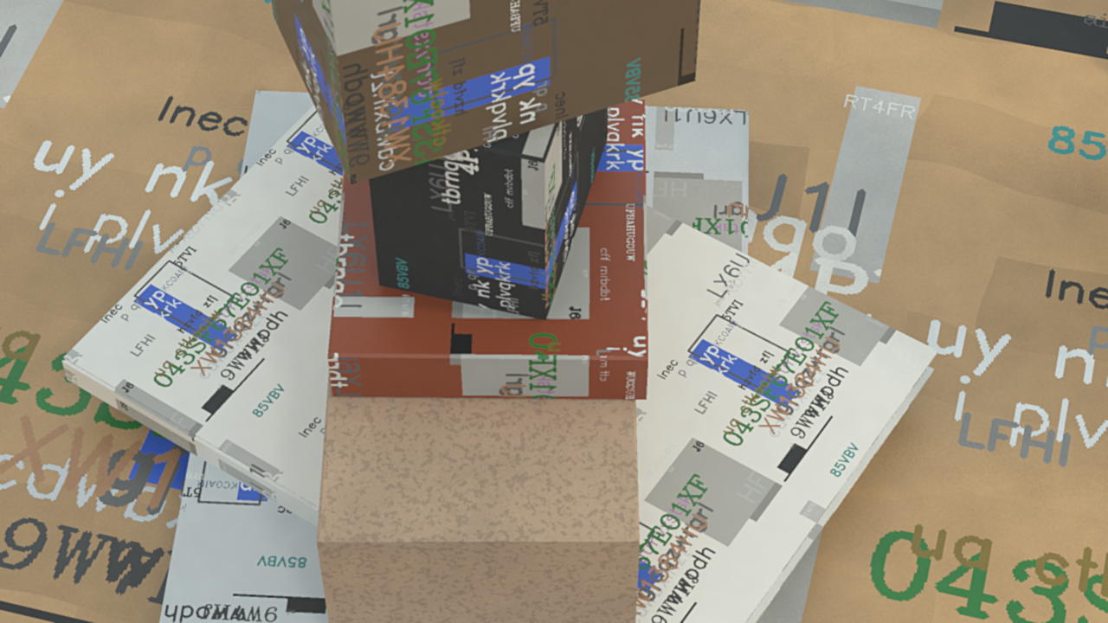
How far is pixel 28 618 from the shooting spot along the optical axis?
2.311 feet

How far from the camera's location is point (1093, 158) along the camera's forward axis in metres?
0.81

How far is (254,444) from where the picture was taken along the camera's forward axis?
0.71 metres

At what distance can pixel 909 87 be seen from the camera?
0.83 meters

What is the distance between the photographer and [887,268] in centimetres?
78.5

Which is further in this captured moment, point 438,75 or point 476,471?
point 476,471

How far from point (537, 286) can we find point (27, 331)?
211 millimetres

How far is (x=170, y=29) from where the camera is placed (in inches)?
33.60

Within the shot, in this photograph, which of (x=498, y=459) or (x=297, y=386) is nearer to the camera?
(x=498, y=459)

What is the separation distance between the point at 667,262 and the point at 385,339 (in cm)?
13.6

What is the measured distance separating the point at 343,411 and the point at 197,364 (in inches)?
3.49

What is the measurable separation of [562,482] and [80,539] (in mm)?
167

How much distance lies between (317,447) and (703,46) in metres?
0.23

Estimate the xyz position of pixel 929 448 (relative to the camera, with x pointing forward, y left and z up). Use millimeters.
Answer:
(741, -117, -43)

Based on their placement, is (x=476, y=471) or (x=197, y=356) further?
(x=197, y=356)

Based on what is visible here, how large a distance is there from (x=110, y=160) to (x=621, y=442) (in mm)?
253

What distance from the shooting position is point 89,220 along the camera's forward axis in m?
0.80

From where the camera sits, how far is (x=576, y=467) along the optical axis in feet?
2.12

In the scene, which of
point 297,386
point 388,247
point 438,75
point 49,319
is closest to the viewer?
point 438,75

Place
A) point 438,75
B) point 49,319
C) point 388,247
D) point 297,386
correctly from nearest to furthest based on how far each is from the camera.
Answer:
point 438,75
point 388,247
point 297,386
point 49,319

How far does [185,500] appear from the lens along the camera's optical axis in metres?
0.71

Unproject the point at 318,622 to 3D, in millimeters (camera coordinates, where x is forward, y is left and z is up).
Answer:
(686, 68, -90)

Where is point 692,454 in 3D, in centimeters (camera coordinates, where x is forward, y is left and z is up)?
(70.9, -4.2, -4.3)
